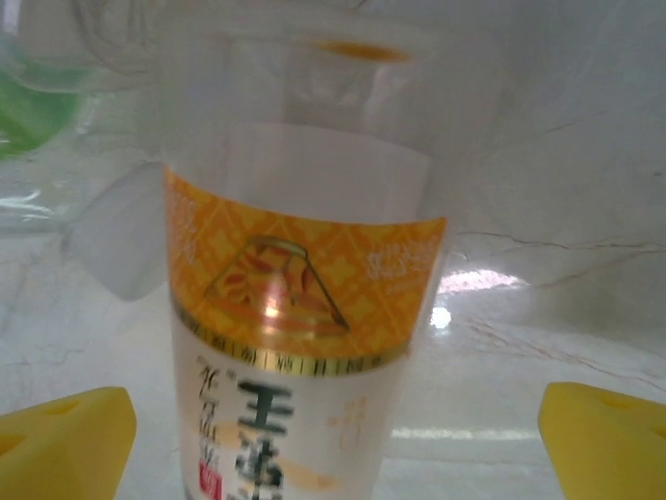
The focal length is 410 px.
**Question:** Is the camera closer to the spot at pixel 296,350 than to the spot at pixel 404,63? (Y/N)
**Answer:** Y

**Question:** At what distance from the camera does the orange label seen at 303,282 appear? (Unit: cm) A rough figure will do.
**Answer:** roughly 6 cm

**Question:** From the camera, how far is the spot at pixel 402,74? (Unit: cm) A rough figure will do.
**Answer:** roughly 9 cm

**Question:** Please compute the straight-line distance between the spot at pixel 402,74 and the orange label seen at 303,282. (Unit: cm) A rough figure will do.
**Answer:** roughly 6 cm

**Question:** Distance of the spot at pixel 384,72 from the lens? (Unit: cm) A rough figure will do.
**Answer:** roughly 9 cm

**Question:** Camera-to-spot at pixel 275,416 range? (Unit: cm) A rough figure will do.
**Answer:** roughly 7 cm

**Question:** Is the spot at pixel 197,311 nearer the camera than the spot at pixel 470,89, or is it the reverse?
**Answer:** the spot at pixel 197,311

